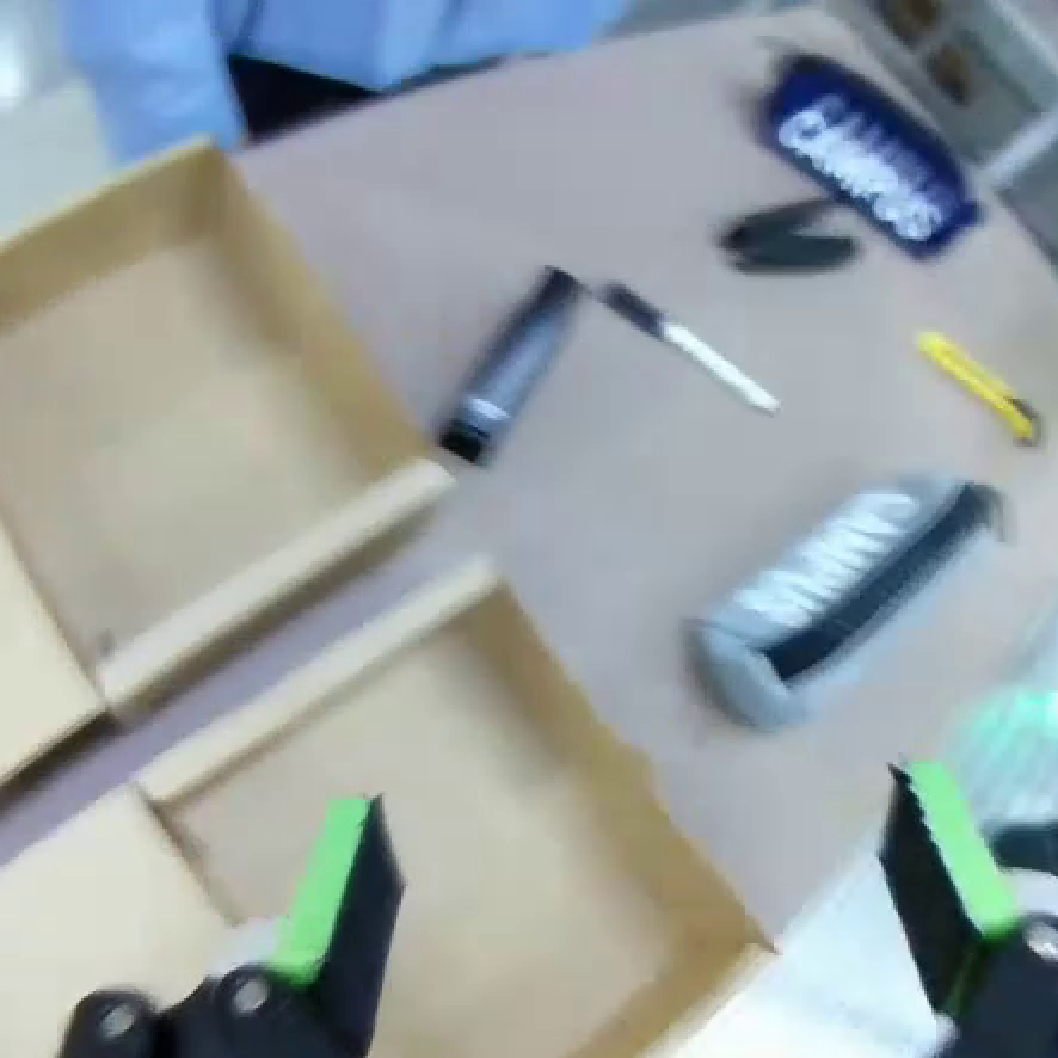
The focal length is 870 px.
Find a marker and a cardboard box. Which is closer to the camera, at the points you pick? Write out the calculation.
Marker: at (636, 309), depth ≈ 57.0 cm
Cardboard box: at (122, 438), depth ≈ 41.5 cm
Compare the depths: 41.5 < 57.0
Closer to the camera: cardboard box
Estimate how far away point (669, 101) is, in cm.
65.9
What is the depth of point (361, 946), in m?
0.11
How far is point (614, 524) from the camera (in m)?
0.52
